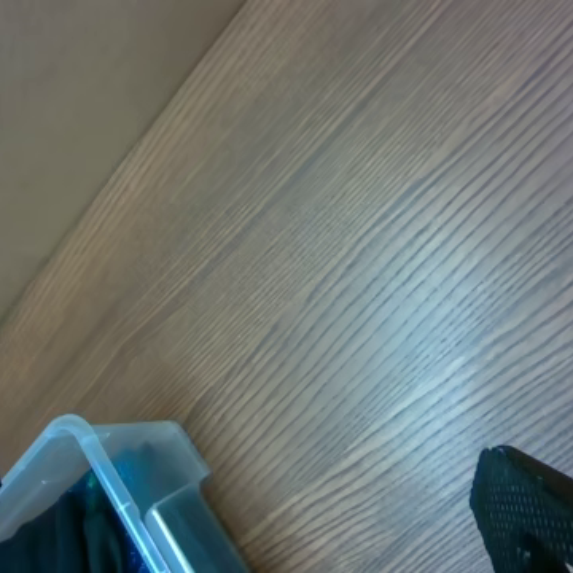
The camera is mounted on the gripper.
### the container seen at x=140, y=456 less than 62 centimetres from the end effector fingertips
yes

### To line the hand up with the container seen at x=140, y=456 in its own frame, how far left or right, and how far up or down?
8.1 centimetres left and 24.2 centimetres down

